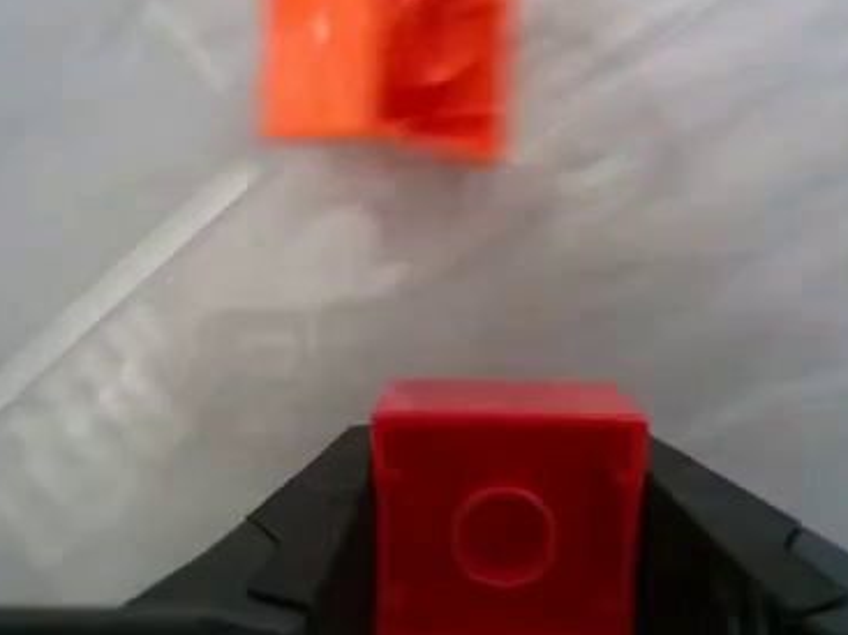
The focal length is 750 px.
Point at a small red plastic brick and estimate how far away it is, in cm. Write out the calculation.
Pixel: (511, 458)
Edge pixels: (378, 521), (636, 527)
Size in the image = sqrt((636 - 378)^2 + (527 - 521)^2) = 258 px
Real size: about 3.0 cm
Depth = focal length * real size / size in the image = 750 * 3.0 / 258 = 8.7 cm
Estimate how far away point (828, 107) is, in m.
0.120
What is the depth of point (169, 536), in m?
0.136
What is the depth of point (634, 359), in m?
0.127
